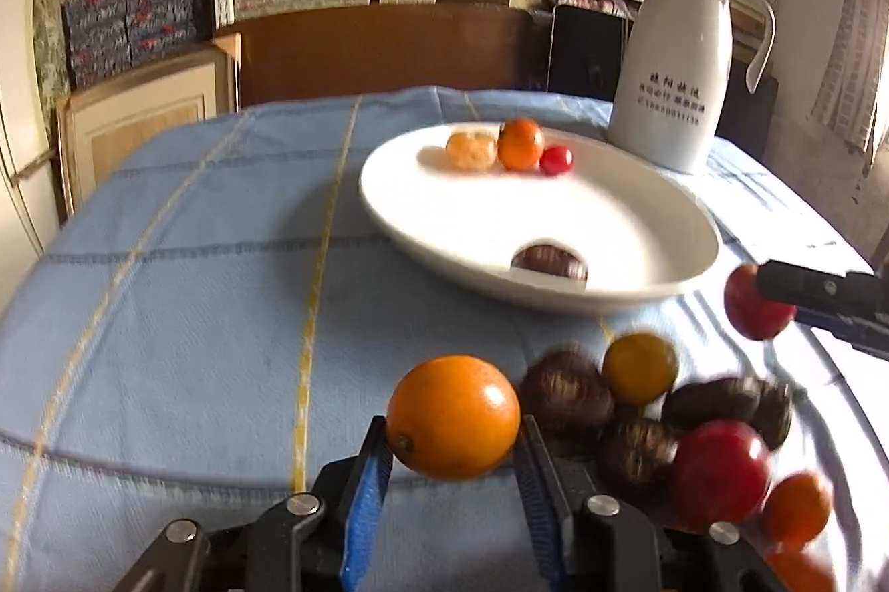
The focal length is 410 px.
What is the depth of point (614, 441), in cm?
14.7
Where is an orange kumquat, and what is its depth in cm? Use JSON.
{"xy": [453, 416], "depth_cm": 9.9}
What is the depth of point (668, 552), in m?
0.064
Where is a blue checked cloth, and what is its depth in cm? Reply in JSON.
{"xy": [189, 302], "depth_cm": 21.0}
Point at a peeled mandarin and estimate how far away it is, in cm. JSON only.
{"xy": [471, 150], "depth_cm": 30.9}
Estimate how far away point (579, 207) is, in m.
0.306
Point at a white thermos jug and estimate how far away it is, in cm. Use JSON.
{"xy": [674, 61], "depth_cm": 33.9}
